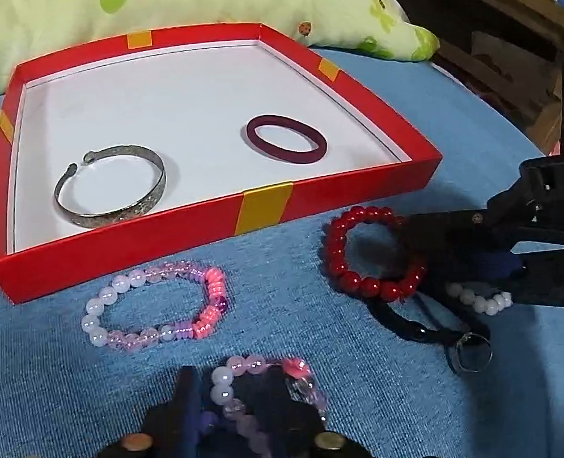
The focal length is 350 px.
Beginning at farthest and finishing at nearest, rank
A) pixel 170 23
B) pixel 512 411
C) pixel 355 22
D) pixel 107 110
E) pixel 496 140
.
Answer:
pixel 355 22, pixel 496 140, pixel 170 23, pixel 107 110, pixel 512 411

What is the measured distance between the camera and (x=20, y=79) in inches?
9.37

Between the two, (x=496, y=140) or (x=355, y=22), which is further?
(x=355, y=22)

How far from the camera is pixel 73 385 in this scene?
0.344 feet

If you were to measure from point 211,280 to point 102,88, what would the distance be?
0.216 metres

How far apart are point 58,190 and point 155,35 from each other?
0.228m

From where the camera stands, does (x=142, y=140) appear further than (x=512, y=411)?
Yes

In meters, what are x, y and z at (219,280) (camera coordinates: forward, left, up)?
(0.145, 0.026, -0.022)

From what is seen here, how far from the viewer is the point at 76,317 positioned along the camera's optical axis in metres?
0.124

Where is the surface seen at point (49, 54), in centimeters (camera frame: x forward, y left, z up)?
(25.2, 21.1, 18.3)

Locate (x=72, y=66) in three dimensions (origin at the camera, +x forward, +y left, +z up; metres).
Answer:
(0.274, 0.195, 0.172)

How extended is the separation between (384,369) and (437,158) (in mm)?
147

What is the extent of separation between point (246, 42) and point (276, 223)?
0.281 meters

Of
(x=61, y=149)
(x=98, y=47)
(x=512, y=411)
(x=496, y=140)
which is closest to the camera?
(x=512, y=411)

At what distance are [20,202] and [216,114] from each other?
145 millimetres

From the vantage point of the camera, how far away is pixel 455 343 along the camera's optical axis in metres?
0.151

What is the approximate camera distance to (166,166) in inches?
7.55

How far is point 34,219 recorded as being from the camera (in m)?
0.151

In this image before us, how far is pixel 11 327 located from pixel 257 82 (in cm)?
26.3

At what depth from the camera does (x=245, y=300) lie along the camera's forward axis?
147 millimetres

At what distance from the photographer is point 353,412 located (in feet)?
0.403

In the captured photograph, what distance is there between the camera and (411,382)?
0.446ft

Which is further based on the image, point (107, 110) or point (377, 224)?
point (107, 110)
